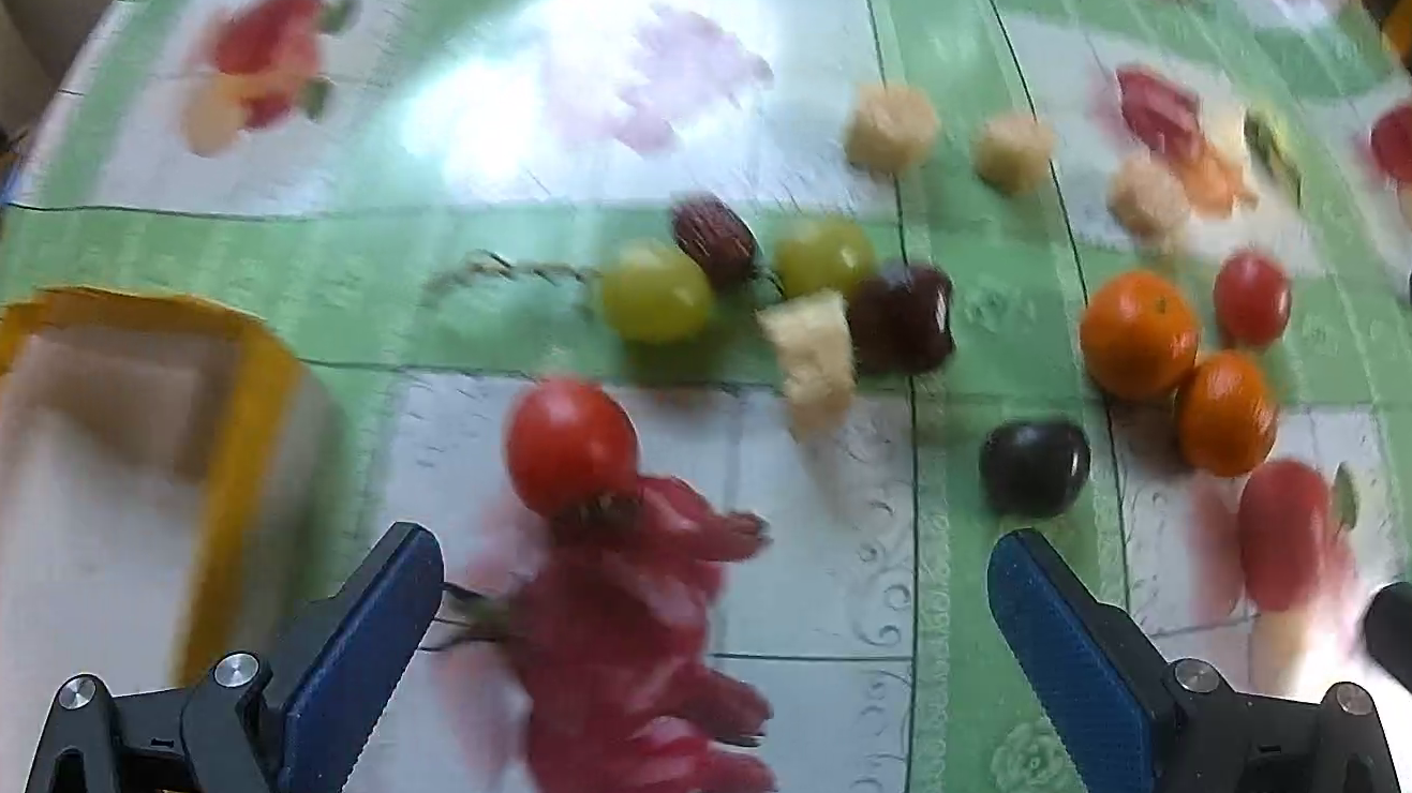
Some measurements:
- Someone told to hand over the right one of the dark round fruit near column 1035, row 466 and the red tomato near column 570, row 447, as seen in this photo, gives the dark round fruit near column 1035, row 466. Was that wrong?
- No.
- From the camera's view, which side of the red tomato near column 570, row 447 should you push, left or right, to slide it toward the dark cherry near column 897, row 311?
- Left.
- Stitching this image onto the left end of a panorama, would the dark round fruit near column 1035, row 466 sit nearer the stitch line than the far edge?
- Yes.
